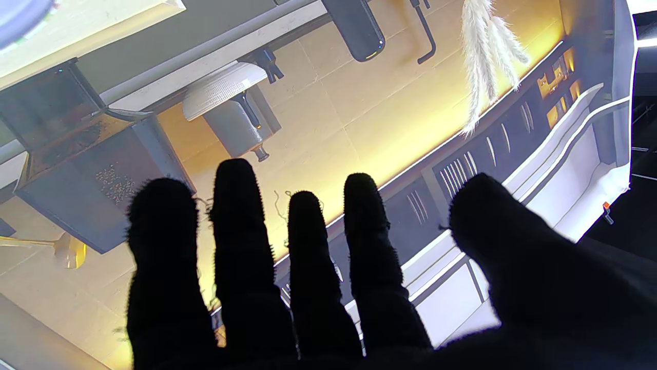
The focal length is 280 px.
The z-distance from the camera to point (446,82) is 63.8 centimetres.
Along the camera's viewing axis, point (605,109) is 96.8 centimetres out.
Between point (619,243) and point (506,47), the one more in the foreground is point (506,47).
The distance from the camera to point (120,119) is 41.2 centimetres.
